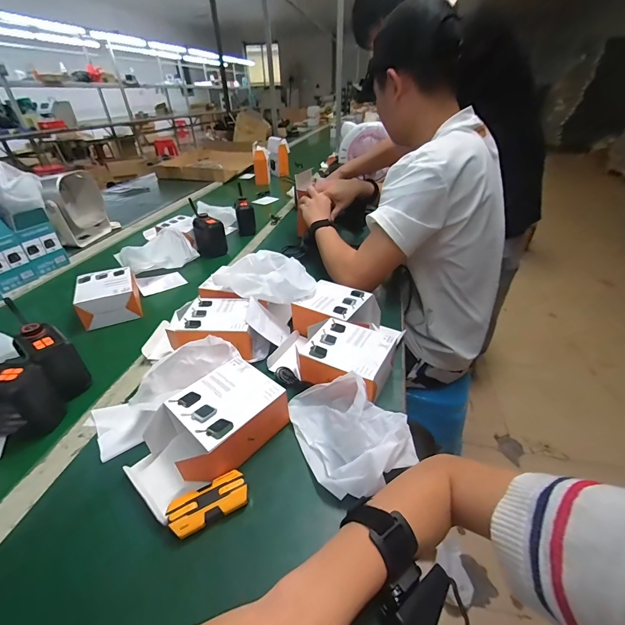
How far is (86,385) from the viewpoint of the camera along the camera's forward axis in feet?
1.61

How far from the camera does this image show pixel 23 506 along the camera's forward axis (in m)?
0.35

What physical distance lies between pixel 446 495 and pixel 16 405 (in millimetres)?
500

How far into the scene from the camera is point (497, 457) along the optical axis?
1189mm

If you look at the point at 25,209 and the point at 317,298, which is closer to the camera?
the point at 317,298

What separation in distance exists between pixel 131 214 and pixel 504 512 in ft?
4.29

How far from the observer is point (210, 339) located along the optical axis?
0.45 meters

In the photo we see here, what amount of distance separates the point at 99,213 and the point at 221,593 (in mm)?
1109

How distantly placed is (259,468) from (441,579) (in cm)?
20.9

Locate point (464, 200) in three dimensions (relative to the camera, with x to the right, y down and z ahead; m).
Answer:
(0.297, -0.217, 0.633)

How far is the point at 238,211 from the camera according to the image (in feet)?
3.26

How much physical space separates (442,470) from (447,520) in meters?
0.05

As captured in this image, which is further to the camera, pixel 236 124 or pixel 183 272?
pixel 236 124

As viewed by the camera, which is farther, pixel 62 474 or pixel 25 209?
pixel 25 209

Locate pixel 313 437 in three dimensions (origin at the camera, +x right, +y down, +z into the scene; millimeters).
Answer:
(2, 157, 403)

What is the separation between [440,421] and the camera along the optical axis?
34.74 inches

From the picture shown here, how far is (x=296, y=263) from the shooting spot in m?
0.62

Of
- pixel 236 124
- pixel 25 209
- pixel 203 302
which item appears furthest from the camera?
pixel 236 124

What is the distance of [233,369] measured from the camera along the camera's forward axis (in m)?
0.43

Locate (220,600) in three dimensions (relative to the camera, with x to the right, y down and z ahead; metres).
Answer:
(-0.082, 0.258, 0.285)

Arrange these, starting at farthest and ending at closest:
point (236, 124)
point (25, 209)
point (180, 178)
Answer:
point (236, 124) → point (180, 178) → point (25, 209)

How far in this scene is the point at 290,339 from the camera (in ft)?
1.83

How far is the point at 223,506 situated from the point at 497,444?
1.24m
